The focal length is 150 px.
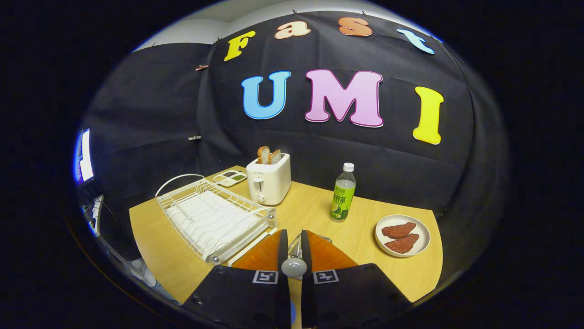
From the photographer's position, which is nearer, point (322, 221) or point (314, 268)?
point (314, 268)

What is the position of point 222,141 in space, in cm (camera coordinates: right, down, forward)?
(-48.6, -22.3, 88.8)

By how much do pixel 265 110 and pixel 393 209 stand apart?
2.554ft

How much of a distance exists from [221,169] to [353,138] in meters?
0.878

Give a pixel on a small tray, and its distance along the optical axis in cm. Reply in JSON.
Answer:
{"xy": [230, 178], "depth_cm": 68.2}

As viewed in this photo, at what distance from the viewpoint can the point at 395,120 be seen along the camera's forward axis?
0.488 meters

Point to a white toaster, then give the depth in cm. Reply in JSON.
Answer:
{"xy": [269, 184], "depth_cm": 47.4}

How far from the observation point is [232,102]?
75.5cm

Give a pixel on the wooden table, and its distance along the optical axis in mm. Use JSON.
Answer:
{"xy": [319, 205], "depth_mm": 534}

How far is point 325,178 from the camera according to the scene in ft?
2.295

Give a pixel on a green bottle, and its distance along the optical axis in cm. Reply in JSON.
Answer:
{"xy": [342, 197], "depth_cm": 39.2}

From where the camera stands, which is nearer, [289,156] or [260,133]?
[289,156]

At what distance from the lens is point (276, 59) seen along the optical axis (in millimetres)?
565

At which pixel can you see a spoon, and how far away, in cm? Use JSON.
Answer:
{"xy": [294, 262], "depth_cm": 7.0}

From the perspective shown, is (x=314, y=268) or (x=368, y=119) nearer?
(x=314, y=268)

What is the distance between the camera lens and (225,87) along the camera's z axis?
739 millimetres

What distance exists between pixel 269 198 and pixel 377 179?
476 mm

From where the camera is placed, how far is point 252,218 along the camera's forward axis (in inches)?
16.74

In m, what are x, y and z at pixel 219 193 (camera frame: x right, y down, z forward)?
(-0.317, 0.106, 0.556)

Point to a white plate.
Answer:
(424, 230)

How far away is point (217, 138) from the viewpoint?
0.892 metres

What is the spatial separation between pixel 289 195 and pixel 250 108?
0.563 m

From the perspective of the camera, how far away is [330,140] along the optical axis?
0.627 m
